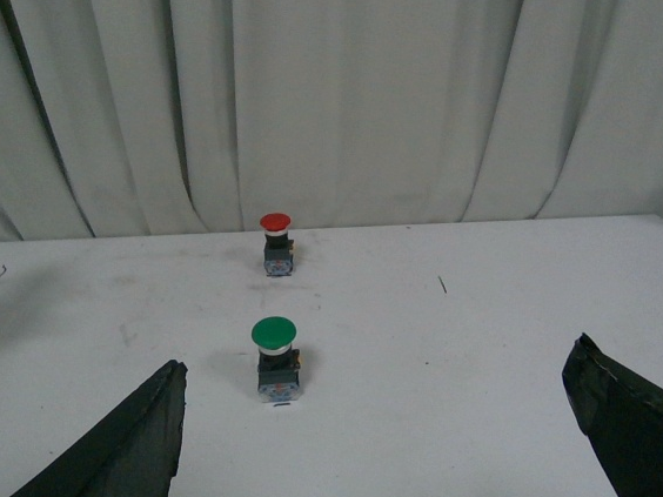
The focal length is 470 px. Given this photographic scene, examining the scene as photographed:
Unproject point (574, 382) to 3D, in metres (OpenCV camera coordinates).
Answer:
(0.052, 0.029, 0.099)

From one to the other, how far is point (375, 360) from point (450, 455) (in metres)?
0.122

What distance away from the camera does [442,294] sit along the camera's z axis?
0.566 meters

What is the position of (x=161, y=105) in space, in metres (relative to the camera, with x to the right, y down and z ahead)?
(-0.212, -0.179, 0.580)

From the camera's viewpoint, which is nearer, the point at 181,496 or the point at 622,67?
the point at 181,496

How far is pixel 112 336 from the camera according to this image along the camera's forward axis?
507 mm

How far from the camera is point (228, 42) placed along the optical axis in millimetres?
552

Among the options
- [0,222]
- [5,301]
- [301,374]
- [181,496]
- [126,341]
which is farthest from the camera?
[0,222]

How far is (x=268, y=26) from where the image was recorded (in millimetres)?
541

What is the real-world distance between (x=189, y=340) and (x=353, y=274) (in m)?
0.220

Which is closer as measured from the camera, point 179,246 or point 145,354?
point 145,354

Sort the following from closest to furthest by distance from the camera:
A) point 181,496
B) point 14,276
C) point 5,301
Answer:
point 181,496, point 5,301, point 14,276

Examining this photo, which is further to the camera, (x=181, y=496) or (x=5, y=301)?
(x=5, y=301)

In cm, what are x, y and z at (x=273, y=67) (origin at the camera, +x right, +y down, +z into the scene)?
(-7.0, -21.9, 56.7)

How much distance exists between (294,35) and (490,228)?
1.285 ft

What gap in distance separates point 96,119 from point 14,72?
0.102 m

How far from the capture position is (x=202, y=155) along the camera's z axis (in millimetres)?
623

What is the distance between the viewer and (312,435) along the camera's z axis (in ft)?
1.285

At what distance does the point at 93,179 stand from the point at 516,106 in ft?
1.887

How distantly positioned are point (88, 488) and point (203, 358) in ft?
1.405

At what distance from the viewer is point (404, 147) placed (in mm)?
638

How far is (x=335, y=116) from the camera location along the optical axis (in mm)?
609

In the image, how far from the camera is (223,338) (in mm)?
500
